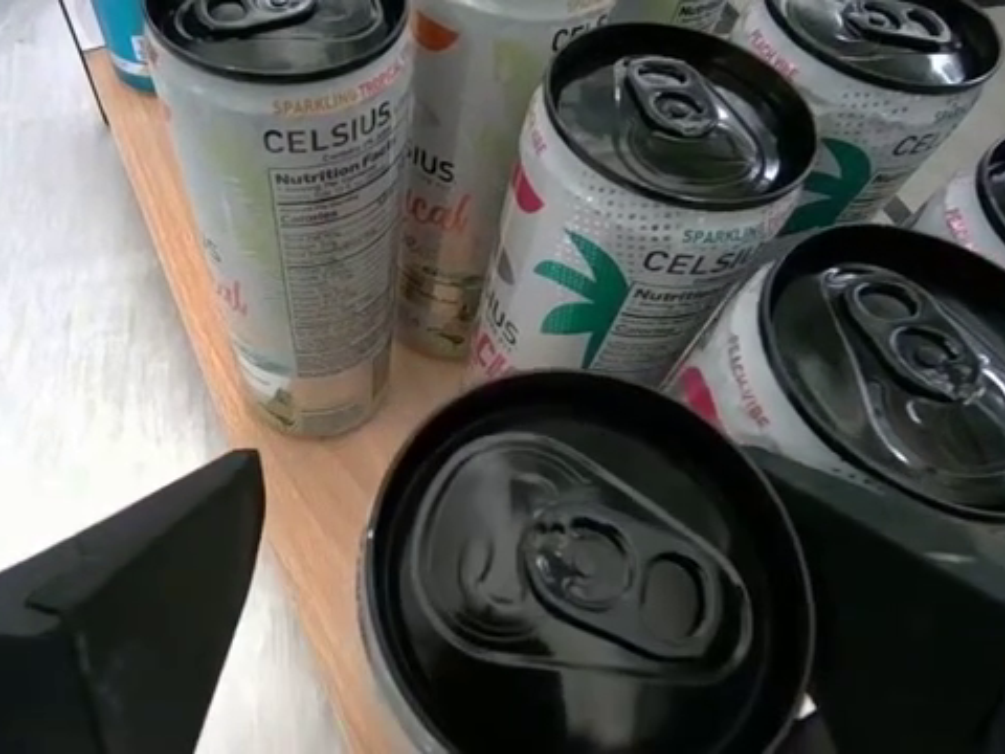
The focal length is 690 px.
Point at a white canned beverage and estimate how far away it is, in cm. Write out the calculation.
Position in the image: (668, 135)
Edge pixels: (512, 188), (756, 249)
Size in pixels = √((756 - 512)² + (249 - 188)²) = 252 px
Physical size ≈ 5.0 cm
Distance = focal length × physical size / size in pixels = 690 × 5.0 / 252 = 13.7 cm
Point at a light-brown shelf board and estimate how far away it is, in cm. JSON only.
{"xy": [323, 472], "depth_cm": 25.0}
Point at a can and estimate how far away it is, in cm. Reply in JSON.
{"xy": [486, 42], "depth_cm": 16.1}
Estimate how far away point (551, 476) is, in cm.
9.3
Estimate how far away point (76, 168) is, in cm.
38.1
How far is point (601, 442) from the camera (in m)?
0.098
